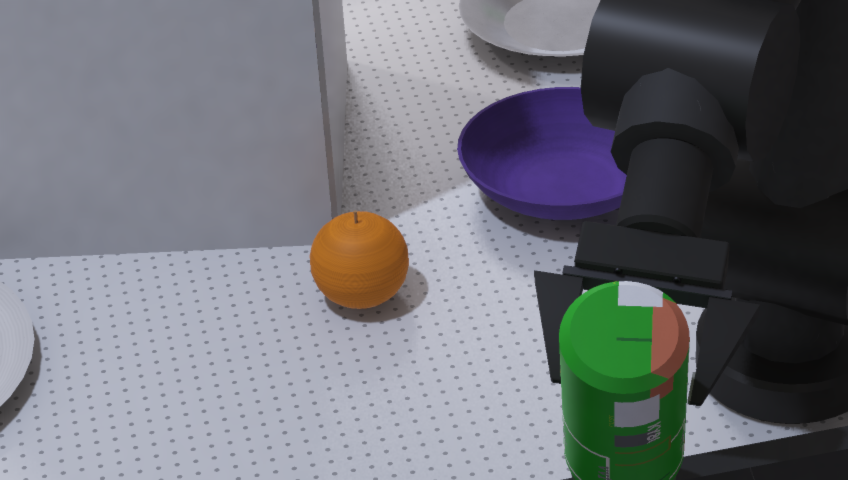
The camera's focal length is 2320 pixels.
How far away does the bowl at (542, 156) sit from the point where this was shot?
approx. 1.85 m

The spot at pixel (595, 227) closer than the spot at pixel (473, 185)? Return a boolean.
true

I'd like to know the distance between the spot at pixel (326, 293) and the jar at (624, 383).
approx. 0.50 m

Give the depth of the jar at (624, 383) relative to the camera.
approx. 1.21 m

